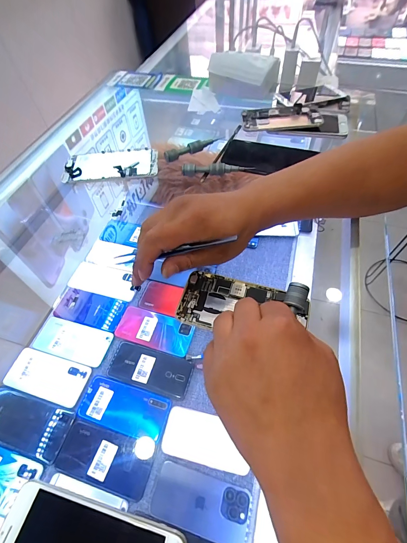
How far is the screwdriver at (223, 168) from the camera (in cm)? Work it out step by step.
Edge pixels: (181, 170), (254, 168)
True span across the line of sight ≈ 11.5 cm
Apparent span = sqrt((254 - 181)^2 + (170 - 168)^2) = 73 px
Focal length ≈ 270 px
Distance from the camera = focal length * true span / apparent span = 270 * 11.5 / 73 = 42.5 cm
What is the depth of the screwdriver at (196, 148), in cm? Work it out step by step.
Edge pixels: (164, 159), (222, 137)
True span across the line of sight ≈ 10.3 cm
Apparent span = sqrt((222 - 164)^2 + (159 - 137)^2) = 62 px
Distance from the camera = focal length * true span / apparent span = 270 * 10.3 / 62 = 44.9 cm
